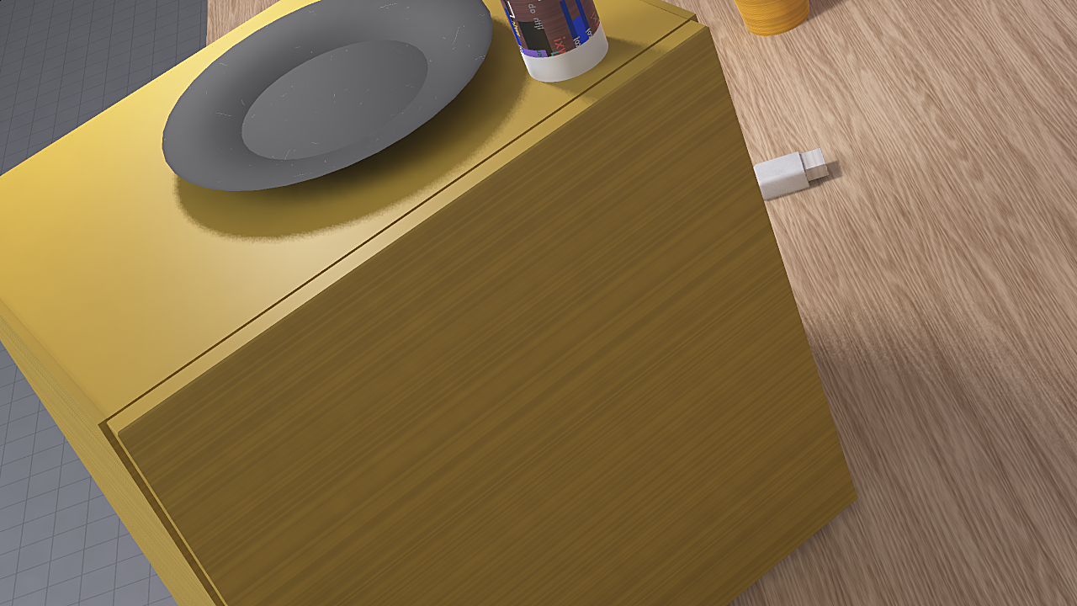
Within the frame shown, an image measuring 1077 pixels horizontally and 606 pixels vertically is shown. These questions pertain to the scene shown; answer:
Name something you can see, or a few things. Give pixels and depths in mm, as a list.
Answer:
- plug (789,172): 1362 mm

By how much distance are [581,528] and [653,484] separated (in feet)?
0.162

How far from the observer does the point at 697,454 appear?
1017 millimetres

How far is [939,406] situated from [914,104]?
0.340 meters

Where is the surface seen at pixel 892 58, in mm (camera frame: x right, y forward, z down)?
(286, 1467, -197)

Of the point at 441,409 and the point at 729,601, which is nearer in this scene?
the point at 441,409

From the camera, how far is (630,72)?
2.941 feet

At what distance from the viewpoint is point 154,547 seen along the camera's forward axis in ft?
3.381

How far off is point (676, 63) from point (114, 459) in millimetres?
334

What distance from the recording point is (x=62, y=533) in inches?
96.34

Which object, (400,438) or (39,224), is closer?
(400,438)

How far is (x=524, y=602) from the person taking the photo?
984 millimetres

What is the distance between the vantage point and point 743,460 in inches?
40.95

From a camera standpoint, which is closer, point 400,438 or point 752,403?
point 400,438

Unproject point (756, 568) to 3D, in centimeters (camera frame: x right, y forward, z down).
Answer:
(12.9, 108.1, 15.8)

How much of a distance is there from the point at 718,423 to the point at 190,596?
0.312 meters

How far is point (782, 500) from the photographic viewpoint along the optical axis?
1072 mm

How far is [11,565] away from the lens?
2430 mm
